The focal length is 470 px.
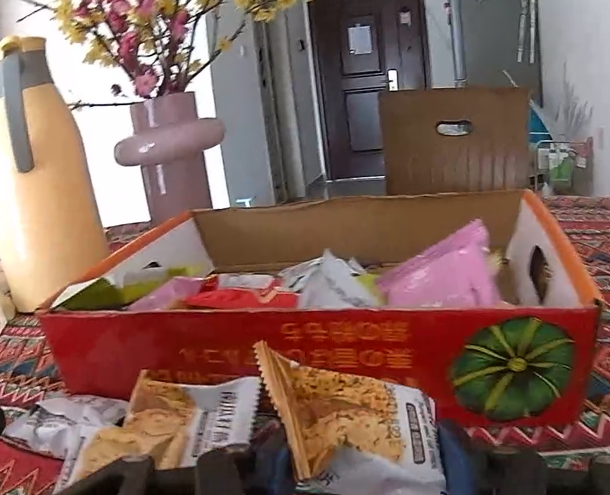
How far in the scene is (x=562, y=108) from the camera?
218.3 centimetres

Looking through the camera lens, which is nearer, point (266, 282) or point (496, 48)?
point (266, 282)

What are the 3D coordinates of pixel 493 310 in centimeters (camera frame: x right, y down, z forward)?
(7.9, 2.5, 18.6)

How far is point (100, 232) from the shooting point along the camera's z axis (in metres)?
0.526

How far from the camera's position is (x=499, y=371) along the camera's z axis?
0.194 metres

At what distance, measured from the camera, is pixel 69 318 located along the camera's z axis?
0.850ft

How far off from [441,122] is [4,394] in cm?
111.9

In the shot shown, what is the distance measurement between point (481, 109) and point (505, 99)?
0.068m

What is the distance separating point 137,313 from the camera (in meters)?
0.239

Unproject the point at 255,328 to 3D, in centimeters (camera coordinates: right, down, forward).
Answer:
(-2.4, 3.8, 22.0)

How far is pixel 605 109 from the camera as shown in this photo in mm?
1528

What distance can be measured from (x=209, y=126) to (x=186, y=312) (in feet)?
1.294

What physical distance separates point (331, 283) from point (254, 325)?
0.046 m

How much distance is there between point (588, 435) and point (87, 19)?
0.569 meters

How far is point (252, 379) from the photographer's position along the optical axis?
0.759ft

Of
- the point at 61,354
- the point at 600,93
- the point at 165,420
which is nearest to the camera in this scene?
the point at 165,420

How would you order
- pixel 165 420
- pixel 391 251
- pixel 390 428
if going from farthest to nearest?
pixel 391 251
pixel 165 420
pixel 390 428

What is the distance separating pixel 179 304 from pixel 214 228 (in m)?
0.195

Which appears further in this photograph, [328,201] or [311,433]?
[328,201]

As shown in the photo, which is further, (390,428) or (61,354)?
(61,354)

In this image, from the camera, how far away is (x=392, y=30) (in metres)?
4.304

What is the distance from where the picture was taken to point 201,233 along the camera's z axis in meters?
0.474

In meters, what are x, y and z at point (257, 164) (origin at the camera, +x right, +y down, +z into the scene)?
(-0.354, -0.613, 3.422)
